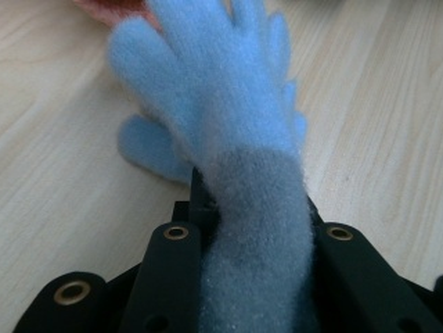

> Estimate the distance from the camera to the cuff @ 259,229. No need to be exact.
7 cm
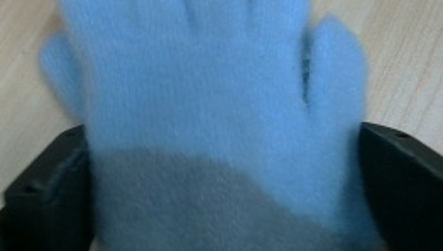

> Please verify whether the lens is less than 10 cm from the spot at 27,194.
Yes
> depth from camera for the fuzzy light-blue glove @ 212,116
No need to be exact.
8 cm
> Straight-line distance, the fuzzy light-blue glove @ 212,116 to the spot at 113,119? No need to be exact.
2 cm
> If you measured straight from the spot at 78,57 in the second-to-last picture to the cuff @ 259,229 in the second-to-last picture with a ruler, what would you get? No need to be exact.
12 cm
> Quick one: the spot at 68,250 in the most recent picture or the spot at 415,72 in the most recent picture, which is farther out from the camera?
The spot at 415,72 in the most recent picture
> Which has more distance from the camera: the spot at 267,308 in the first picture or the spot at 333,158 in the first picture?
The spot at 333,158 in the first picture
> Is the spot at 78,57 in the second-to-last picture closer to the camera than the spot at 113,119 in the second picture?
No
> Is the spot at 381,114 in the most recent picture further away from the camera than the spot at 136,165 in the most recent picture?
Yes
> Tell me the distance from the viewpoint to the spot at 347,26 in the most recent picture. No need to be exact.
12 cm
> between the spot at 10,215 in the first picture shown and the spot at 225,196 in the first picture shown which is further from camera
The spot at 10,215 in the first picture shown
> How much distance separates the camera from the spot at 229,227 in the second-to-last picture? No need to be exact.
7 cm
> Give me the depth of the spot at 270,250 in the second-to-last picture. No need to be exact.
7 cm
